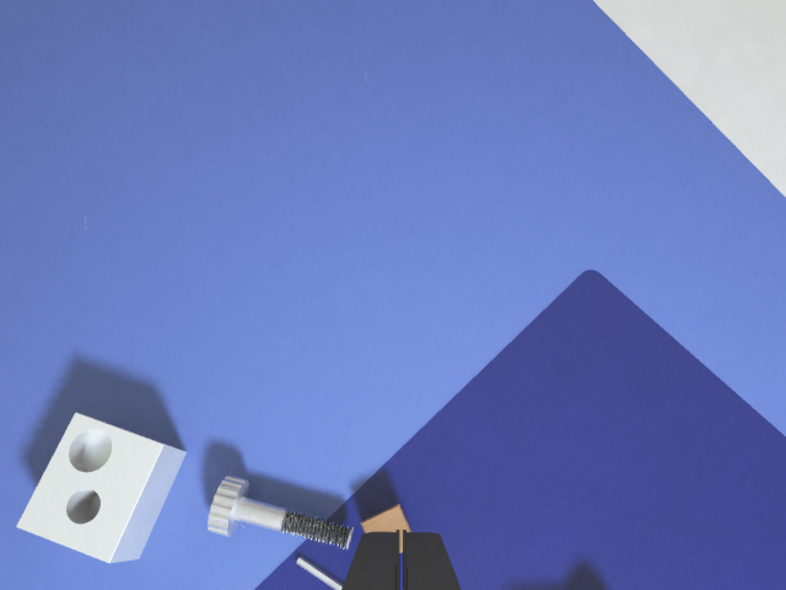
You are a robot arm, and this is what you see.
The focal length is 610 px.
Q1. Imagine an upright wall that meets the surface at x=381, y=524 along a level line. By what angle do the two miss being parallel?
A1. 90 degrees

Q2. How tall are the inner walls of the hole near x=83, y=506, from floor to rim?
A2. 3.2 centimetres

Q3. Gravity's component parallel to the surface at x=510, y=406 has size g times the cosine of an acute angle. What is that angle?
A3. 90 degrees

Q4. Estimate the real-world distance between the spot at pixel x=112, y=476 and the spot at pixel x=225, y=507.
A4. 7.6 centimetres

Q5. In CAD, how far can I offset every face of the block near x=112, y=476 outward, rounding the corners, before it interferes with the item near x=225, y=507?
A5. 4.1 centimetres

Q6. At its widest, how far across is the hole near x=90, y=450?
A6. 2.8 centimetres

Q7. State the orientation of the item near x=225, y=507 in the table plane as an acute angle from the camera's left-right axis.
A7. 14 degrees

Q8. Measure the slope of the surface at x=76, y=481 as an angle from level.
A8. 0 degrees

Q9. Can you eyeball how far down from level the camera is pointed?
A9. 70 degrees

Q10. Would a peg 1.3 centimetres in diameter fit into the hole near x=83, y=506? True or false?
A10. true

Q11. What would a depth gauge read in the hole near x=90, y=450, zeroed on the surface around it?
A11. 2.0 centimetres

